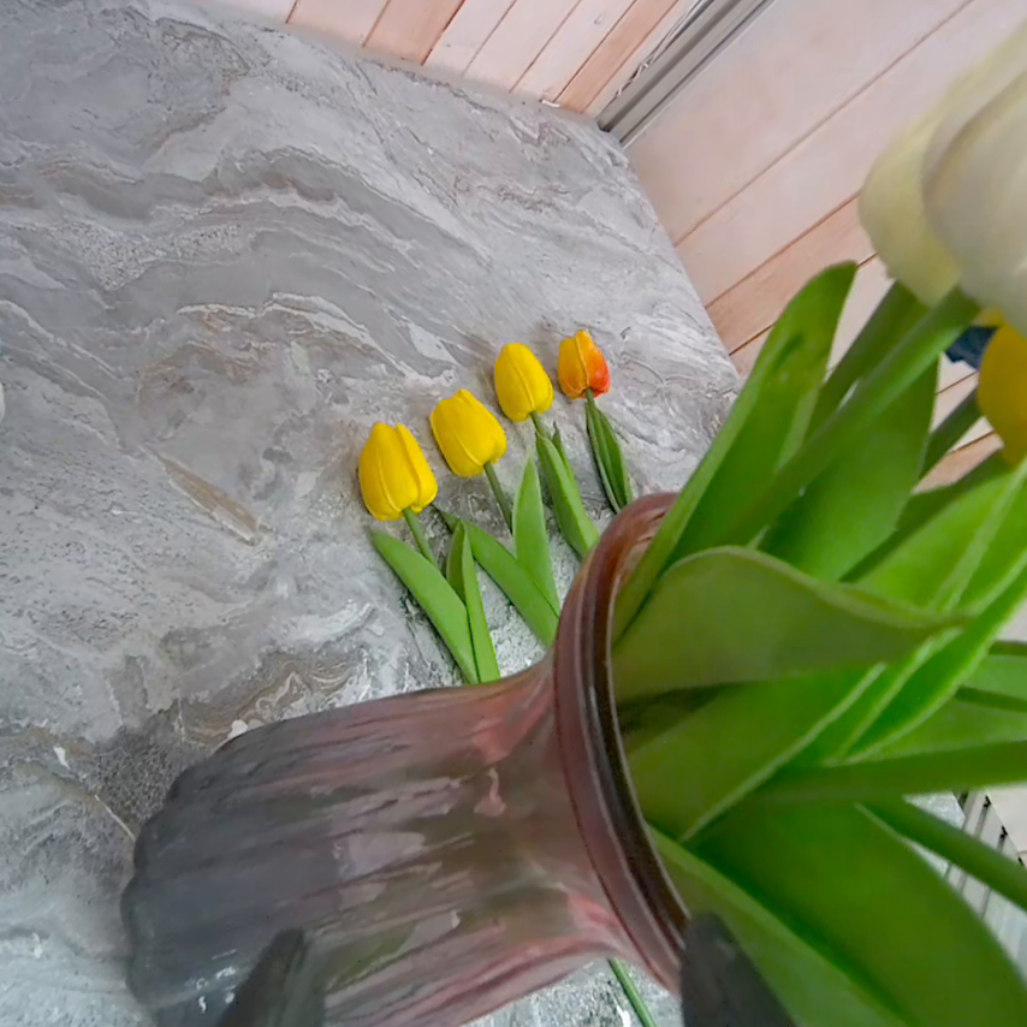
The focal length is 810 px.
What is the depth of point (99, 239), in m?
0.36
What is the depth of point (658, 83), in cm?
78.7
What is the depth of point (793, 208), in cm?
76.9
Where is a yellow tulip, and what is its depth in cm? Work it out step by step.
Location: (392, 468)
Edges: (373, 429), (409, 511)
Apparent size = √((409 − 373)² + (511 − 429)²) = 90 px
Physical size ≈ 4.2 cm
Distance = focal length × physical size ÷ apparent size = 810 × 4.2 ÷ 90 = 37.8 cm
